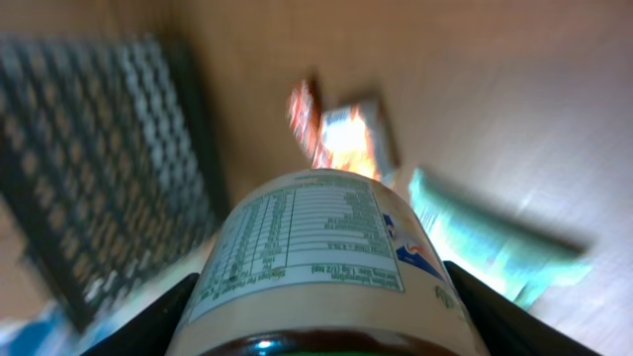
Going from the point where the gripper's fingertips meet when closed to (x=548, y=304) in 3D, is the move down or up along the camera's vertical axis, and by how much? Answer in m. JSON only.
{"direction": "down", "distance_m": 0.061}

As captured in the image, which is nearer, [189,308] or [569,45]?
[189,308]

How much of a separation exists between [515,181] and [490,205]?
28 millimetres

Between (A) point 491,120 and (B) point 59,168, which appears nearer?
(A) point 491,120

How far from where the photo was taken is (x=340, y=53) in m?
0.291

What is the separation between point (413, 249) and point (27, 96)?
457mm

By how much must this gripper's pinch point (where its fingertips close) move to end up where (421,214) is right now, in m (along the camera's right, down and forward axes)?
(0.094, -0.002, 0.183)

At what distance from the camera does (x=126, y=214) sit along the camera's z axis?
44.9 cm

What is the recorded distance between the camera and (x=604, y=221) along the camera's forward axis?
0.643 ft

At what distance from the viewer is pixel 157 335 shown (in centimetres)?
6.1

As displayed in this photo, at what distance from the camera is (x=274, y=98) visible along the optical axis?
1.252 ft

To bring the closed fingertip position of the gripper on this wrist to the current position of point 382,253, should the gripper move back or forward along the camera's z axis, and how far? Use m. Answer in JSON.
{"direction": "back", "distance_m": 0.026}

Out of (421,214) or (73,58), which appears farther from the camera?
(73,58)

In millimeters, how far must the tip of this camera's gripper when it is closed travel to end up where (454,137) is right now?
195

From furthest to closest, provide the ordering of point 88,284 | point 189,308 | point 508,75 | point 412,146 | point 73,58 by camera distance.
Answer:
point 88,284
point 73,58
point 412,146
point 508,75
point 189,308

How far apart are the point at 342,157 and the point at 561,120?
161 millimetres

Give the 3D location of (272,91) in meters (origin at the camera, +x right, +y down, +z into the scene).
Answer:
(-0.048, -0.101, 0.378)

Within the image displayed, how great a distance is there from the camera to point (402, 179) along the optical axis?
11.55 inches

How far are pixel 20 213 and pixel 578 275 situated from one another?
1.773 ft

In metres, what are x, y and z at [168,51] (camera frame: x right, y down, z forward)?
(-0.209, -0.180, 0.459)

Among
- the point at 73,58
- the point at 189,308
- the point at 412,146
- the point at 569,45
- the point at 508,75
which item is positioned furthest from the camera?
the point at 73,58

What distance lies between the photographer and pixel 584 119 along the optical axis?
185 millimetres

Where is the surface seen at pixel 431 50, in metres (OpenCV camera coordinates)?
(0.086, -0.092, 0.233)

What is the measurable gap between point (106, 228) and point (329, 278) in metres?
0.471

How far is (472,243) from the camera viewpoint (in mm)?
236

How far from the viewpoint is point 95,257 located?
0.430 metres

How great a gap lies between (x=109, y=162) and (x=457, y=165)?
0.421 metres
